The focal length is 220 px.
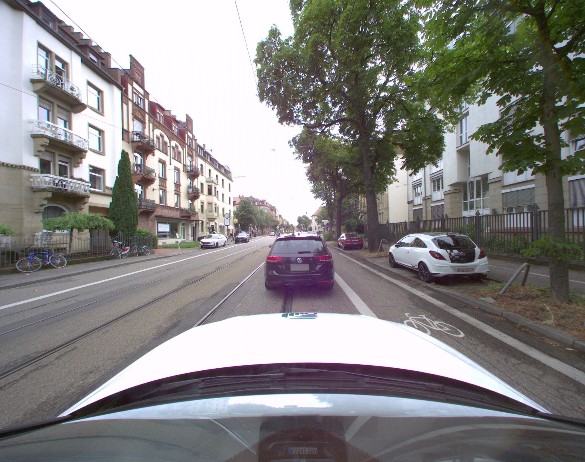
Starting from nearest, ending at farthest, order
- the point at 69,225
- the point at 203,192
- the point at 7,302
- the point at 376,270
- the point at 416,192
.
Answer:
the point at 7,302 < the point at 376,270 < the point at 69,225 < the point at 416,192 < the point at 203,192

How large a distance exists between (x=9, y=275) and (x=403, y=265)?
15.0m

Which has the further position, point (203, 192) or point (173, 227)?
point (203, 192)

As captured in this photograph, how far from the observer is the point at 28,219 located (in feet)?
45.4

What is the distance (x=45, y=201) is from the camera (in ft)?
46.9

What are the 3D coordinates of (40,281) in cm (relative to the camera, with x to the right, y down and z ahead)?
(-889, 178, 761)

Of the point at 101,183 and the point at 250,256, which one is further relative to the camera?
the point at 101,183

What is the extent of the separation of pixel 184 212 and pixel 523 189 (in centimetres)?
3716

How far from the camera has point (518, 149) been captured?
13.3 feet

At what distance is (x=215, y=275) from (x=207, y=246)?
16.4m

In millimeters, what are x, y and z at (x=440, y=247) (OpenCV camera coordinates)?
(4201, 501, 6373)

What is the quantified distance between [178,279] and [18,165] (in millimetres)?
15748

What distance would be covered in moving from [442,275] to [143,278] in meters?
9.66

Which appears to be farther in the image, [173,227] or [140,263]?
[173,227]

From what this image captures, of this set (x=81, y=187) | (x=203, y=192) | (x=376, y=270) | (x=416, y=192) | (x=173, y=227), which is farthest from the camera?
(x=203, y=192)

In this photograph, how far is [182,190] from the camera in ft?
108

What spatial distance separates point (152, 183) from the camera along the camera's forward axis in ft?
82.7

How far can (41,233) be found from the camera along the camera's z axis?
46.5ft

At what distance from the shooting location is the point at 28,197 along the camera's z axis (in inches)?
545

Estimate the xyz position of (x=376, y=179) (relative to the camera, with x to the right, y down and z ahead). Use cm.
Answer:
(519, -323, 1415)

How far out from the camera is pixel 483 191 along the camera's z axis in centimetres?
1924

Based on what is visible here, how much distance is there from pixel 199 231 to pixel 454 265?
38828 mm

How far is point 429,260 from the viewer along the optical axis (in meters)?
6.43
